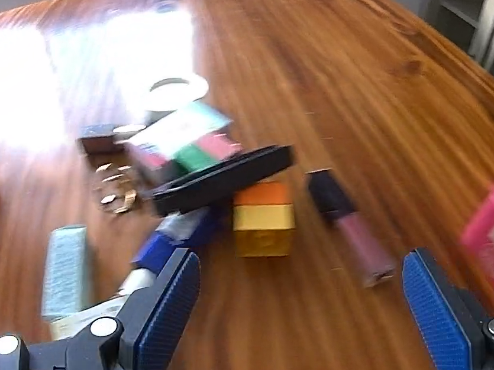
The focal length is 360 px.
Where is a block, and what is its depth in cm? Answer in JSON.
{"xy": [263, 229], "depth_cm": 21.6}
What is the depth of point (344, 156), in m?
0.315
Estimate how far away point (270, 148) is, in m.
0.261
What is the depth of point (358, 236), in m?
0.233
